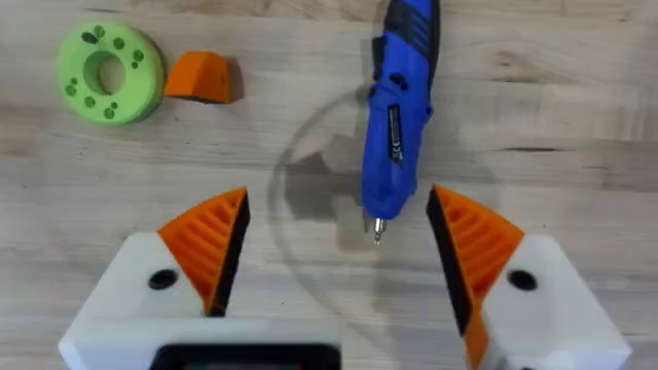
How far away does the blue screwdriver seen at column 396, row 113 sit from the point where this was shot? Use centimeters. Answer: 30 centimeters.
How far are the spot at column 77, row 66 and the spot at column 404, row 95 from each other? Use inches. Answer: 11 inches.
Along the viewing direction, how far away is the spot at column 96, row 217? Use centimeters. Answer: 37 centimeters.
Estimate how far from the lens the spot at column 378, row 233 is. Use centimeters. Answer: 35 centimeters.
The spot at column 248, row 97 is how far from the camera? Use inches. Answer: 14 inches.
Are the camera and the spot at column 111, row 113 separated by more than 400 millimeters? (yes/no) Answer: No.
